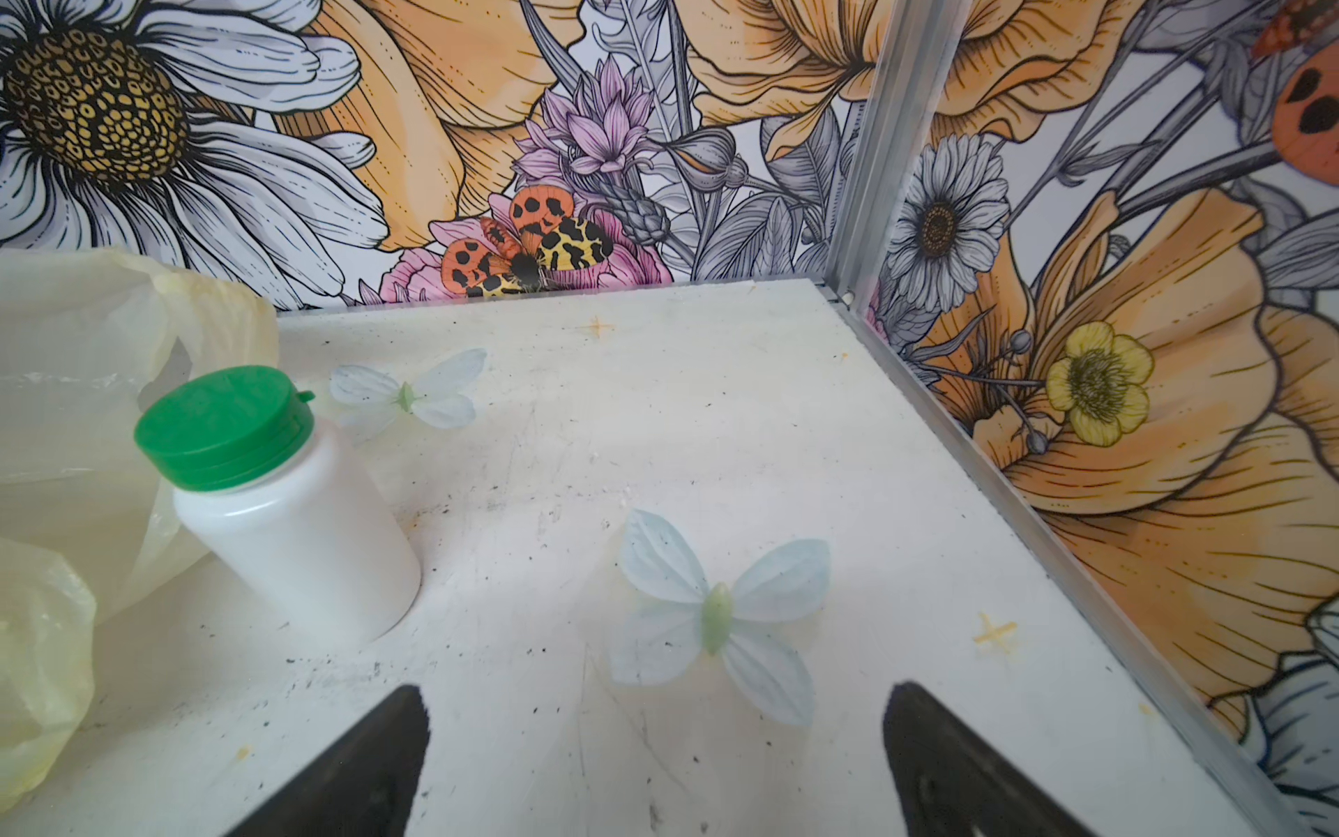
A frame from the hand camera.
1. How long is it, the bottle seen at [276, 498]? Measure in centimeters.
11.1 cm
